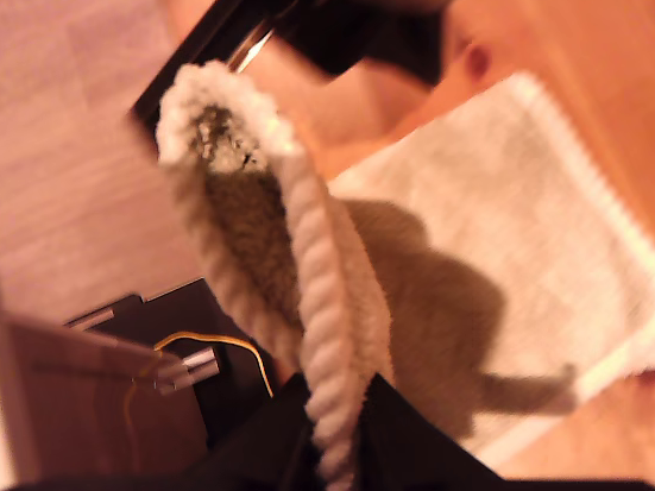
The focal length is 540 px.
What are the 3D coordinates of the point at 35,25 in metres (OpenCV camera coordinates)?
(-0.706, -0.532, 1.320)

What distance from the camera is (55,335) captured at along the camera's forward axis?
1.755ft

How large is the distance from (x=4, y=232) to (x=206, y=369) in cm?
65.0

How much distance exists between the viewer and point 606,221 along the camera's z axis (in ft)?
0.777

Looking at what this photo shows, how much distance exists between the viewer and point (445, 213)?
24.8 centimetres

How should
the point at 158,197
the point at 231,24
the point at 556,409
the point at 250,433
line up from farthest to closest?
the point at 158,197 > the point at 556,409 > the point at 231,24 > the point at 250,433

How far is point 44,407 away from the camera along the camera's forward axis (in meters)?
0.484

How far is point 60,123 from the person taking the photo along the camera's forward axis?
1.244m

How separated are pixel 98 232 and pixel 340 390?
1174 millimetres

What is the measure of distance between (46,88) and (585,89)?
51.53 inches

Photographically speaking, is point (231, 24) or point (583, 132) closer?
point (231, 24)

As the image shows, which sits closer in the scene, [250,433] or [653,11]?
[250,433]

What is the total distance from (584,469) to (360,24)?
0.195m

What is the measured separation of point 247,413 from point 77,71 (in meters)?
0.895

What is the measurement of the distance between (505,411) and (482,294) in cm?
5.0

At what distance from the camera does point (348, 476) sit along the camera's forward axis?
94 mm

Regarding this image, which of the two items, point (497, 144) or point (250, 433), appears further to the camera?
point (497, 144)

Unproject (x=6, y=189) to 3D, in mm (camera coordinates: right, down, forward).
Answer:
(-729, -127, 1237)

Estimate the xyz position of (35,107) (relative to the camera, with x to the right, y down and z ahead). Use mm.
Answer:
(-678, -321, 1267)

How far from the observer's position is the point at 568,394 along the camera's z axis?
8.84 inches

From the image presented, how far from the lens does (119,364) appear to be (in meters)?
0.663

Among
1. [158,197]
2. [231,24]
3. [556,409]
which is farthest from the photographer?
[158,197]

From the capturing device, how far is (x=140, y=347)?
765 millimetres
